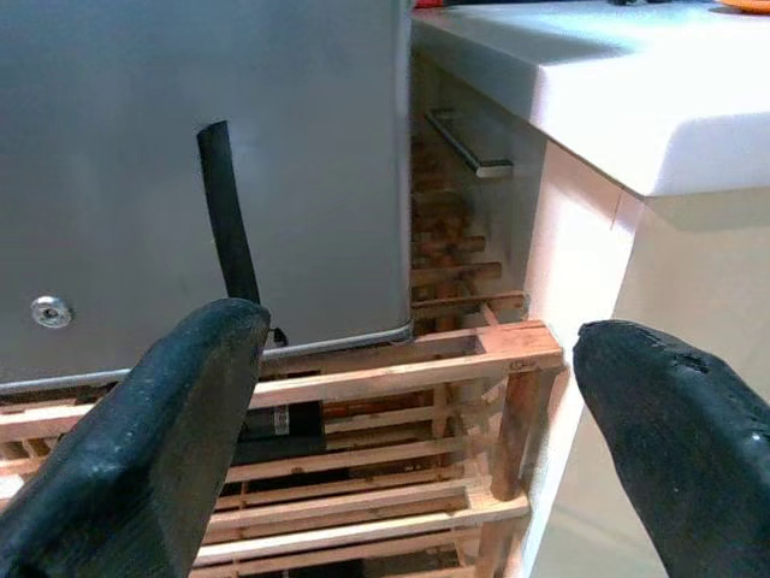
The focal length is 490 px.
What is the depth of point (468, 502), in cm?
41.9
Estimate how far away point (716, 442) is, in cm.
6.2
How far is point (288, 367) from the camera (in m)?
0.309
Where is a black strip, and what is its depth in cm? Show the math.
Location: (230, 229)
Edges: (210, 218), (241, 212)
Apparent size = sqrt((241 - 210)**2 + (218 - 212)**2) = 32 px
Real size ~ 1.6 cm
Depth = focal length * real size / apparent size = 490 * 1.6 / 32 = 24.5 cm
